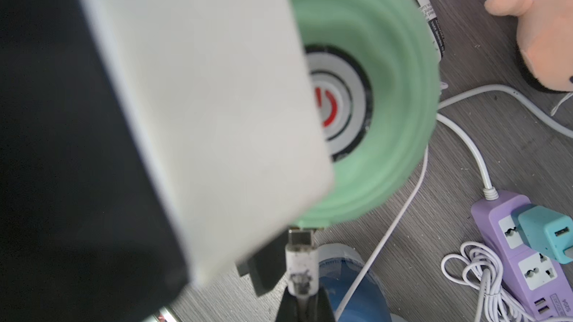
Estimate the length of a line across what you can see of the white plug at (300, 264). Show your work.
Actual span ≈ 1.0 cm
Edges: (286, 265), (318, 264)
Span in the image = √((318 - 286)² + (265 - 264)²) = 32 px
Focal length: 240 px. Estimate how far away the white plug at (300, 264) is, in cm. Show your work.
Depth = focal length × actual span / span in the image = 240 × 1.0 / 32 = 7.5 cm
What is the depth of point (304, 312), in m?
0.079
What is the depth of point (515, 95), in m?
0.286
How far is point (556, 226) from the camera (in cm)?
22.4
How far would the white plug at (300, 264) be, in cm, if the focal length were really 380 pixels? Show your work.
Depth = focal length × actual span / span in the image = 380 × 1.0 / 32 = 11.9 cm
